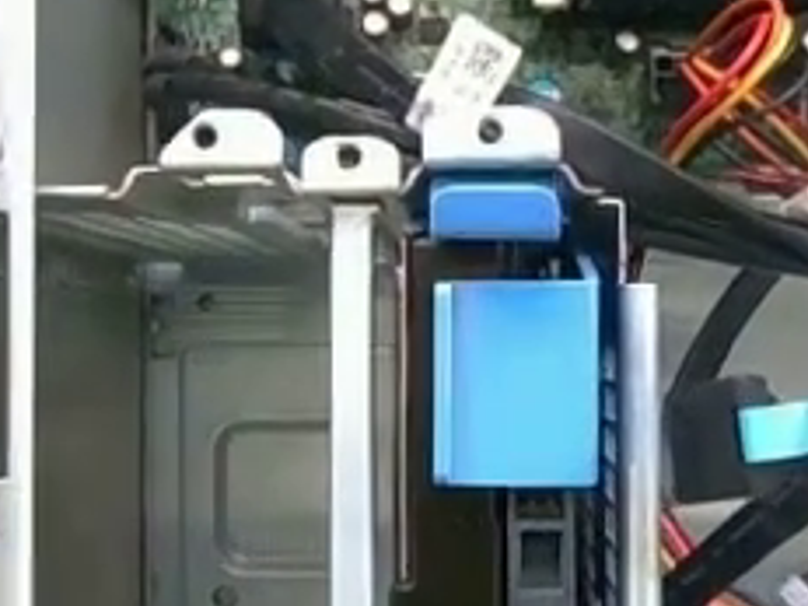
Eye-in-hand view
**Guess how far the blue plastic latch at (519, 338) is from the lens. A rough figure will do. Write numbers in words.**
One hundred seventy-seven millimetres.

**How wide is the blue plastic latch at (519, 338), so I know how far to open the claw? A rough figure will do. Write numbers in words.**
Twenty-one millimetres.

